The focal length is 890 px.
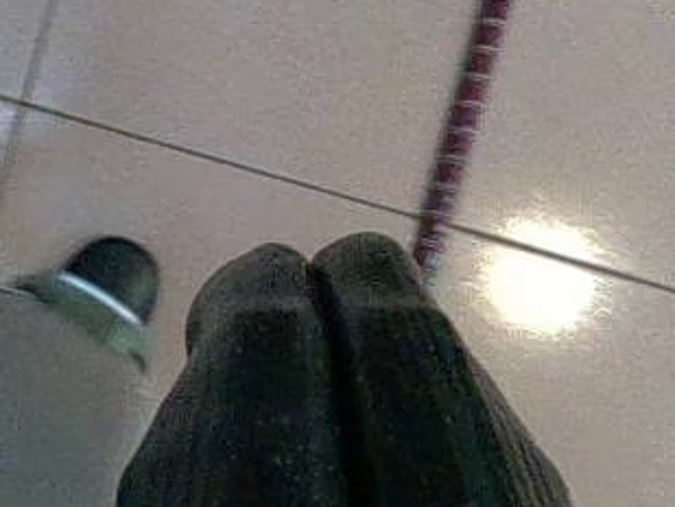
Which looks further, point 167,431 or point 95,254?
point 95,254

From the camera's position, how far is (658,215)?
67.4 cm

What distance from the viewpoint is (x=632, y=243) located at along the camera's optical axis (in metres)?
0.672

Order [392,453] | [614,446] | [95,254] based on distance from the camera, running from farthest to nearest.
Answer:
[614,446] > [95,254] > [392,453]

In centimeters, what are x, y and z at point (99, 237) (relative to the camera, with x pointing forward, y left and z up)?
(61.6, 17.2, 1.2)

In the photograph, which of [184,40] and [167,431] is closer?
[167,431]

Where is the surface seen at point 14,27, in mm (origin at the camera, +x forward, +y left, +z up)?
(595, 230, 161)

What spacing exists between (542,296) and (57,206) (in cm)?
35.7

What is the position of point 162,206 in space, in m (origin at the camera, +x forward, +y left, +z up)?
(0.619, 0.126, 0.034)

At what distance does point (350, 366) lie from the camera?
0.232ft

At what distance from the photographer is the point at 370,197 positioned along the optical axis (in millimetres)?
642

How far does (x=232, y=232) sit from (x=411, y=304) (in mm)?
556

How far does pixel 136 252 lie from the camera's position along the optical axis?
0.615 m

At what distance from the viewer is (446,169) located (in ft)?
2.121

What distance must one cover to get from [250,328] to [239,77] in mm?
568

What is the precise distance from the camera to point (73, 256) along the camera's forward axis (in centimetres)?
61.1

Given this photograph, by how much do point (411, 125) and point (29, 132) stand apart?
0.275 m

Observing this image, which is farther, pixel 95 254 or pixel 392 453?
pixel 95 254

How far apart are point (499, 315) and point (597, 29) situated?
218 millimetres

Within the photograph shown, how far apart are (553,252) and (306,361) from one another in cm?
61.2

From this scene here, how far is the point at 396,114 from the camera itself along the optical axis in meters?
0.640

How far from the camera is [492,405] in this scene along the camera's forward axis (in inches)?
2.78

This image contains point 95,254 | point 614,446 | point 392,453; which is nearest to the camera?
point 392,453
